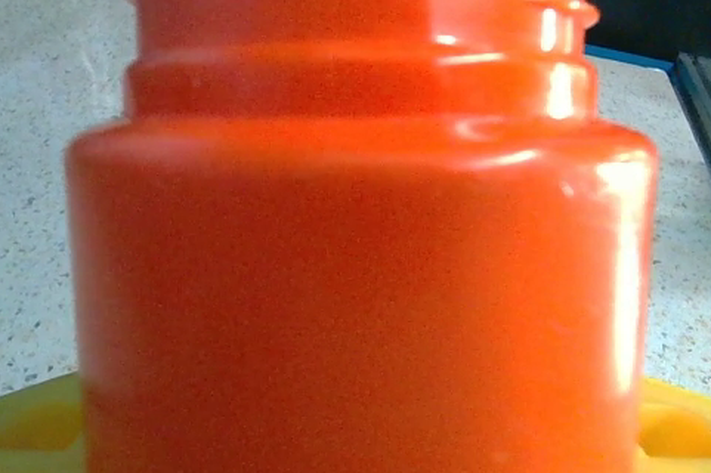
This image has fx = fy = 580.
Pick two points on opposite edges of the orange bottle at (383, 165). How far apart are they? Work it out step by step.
Actual size ≈ 5.4 cm
Edge pixels: (67, 165), (657, 165)
Size in pixels = 657 − 67 = 590 px
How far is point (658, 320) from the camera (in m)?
0.304
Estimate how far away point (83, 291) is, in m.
0.053
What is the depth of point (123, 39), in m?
0.505
